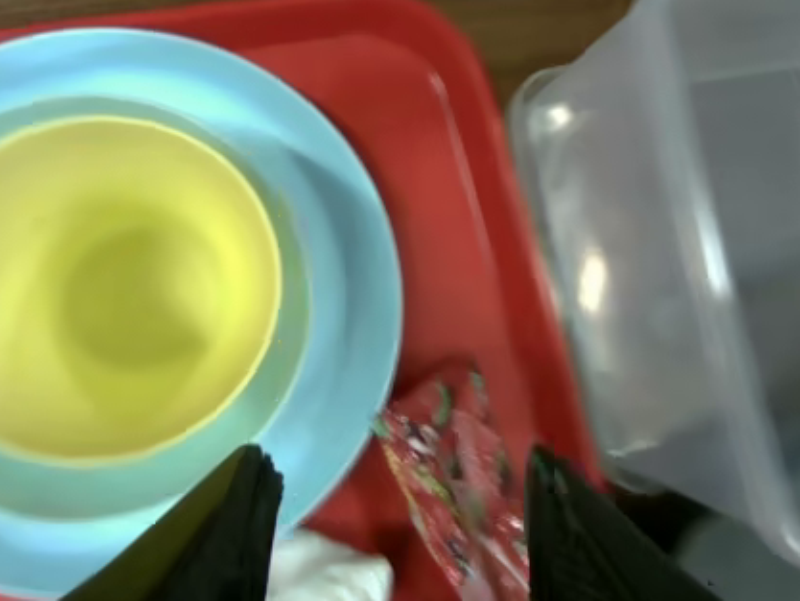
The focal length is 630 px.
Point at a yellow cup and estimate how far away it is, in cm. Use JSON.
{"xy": [87, 302], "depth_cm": 20.8}
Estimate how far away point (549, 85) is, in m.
0.244
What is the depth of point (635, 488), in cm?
26.3
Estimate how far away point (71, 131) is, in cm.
18.4
